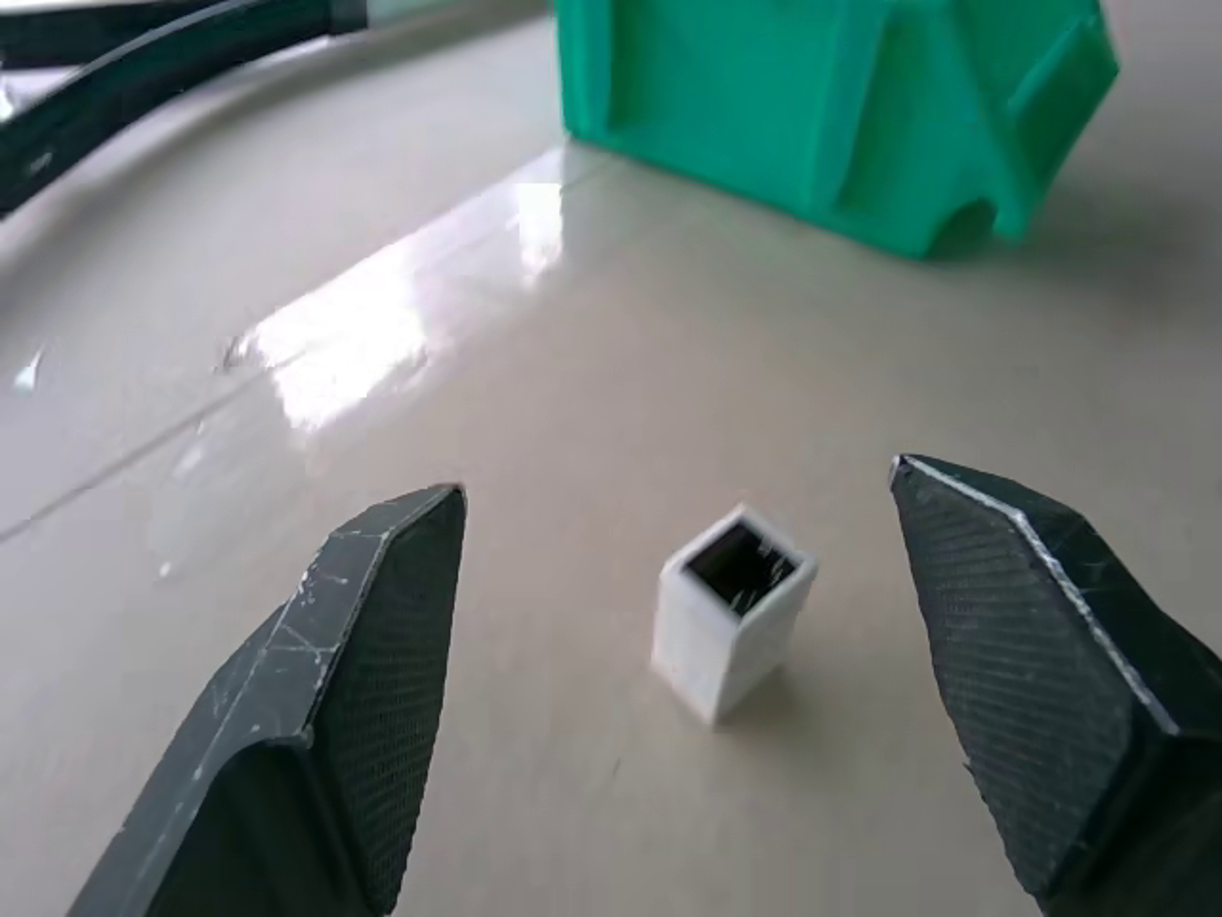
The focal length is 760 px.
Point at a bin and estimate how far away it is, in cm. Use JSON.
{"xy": [881, 119], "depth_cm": 20.7}
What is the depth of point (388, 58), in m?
0.329
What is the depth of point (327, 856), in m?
0.064
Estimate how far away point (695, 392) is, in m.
0.192
